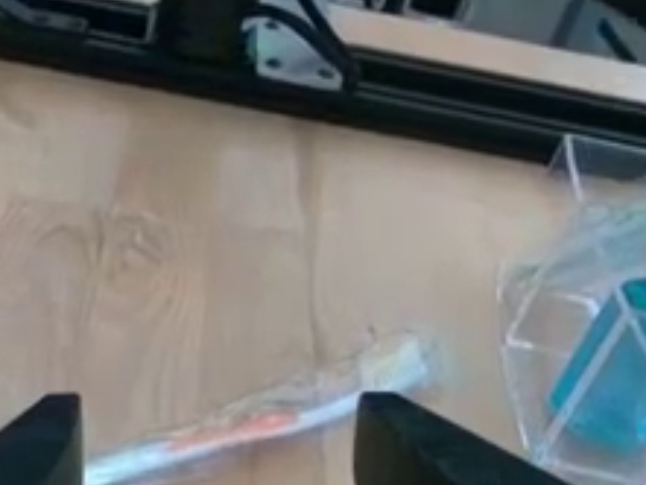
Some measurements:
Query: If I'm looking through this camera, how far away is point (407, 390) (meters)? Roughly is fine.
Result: Roughly 0.39 m from the viewpoint.
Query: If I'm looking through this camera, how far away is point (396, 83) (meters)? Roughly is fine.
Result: Roughly 0.58 m from the viewpoint.
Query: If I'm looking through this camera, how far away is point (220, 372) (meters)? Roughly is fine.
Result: Roughly 0.37 m from the viewpoint.
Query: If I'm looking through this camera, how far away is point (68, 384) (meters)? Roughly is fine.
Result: Roughly 0.34 m from the viewpoint.
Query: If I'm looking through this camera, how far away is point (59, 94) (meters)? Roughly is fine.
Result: Roughly 0.50 m from the viewpoint.
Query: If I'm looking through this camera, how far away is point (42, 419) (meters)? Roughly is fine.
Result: Roughly 0.09 m from the viewpoint.
